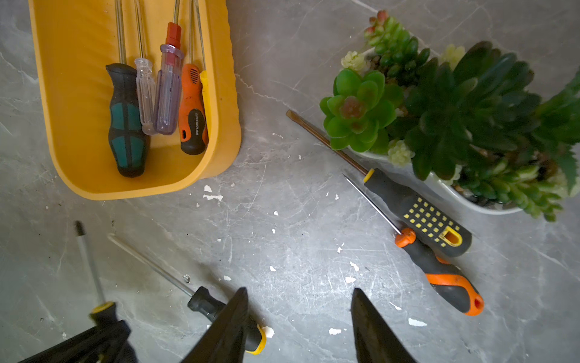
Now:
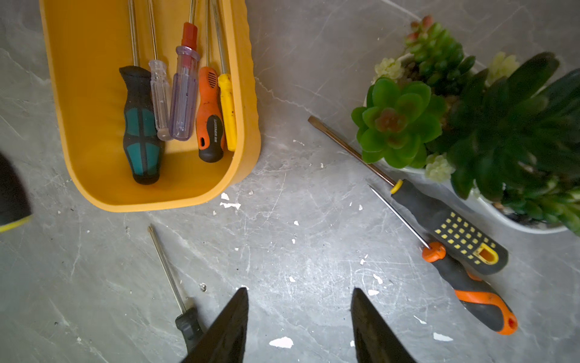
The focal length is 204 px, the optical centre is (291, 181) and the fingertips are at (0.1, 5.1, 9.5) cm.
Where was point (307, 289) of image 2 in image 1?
[287, 278]
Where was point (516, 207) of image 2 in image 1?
[472, 188]
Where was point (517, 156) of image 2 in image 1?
[462, 135]
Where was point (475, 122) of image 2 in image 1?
[429, 107]
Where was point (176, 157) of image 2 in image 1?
[161, 151]
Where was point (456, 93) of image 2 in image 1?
[416, 83]
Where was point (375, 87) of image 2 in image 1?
[338, 78]
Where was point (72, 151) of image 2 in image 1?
[57, 144]
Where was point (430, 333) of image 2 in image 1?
[406, 318]
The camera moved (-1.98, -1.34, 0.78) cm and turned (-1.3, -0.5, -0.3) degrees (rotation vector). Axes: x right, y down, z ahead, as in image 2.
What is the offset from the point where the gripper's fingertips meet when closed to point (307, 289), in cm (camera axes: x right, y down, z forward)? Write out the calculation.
Match in image 1: (287, 278)
Lens distortion: small
Without the rotation = (287, 278) rotated by (1.3, 0.5, 0.3) degrees = (288, 272)
Shift in x = 288 − 307 = -19 px
Pixels from centre = 288 − 291 = -3 px
Depth = (focal length × move right − pixels from centre × move ahead) ÷ shift = (204 × (-1.98) − (-3) × 0.78) ÷ (-19) = (-403.92 − (-2.34)) ÷ (-19) = -401.58 ÷ (-19) = 21.1 cm
Right of the camera ≈ 1.7 cm
Down from the camera ≈ 10.5 cm
From the fingertips = (right, down, depth) − fingertips = (1.7, 10.5, 21.1) − (0.1, 5.1, 9.5) = (1.6, 5.4, 11.6) cm
Between the fingers? no
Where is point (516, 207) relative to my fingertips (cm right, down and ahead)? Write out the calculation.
Match in image 1: (472, 188)
Lens distortion: small
Without the rotation = (472, 188) rotated by (1.3, 0.5, 0.3) degrees = (475, 184)
Shift in x = 475 − 516 = -41 px
Pixels from centre = 475 − 291 = 184 px
Depth = (focal length × move right − pixels from centre × move ahead) ÷ shift = (204 × (-1.98) − 184 × 0.78) ÷ (-41) = (-403.92 − 143.52) ÷ (-41) = -547.44 ÷ (-41) = 13.4 cm
Right of the camera ≈ 14.9 cm
Down from the camera ≈ 1.6 cm
From the fingertips = (right, down, depth) − fingertips = (14.9, 1.6, 13.4) − (0.1, 5.1, 9.5) = (14.8, -3.5, 3.9) cm
Between the fingers? no
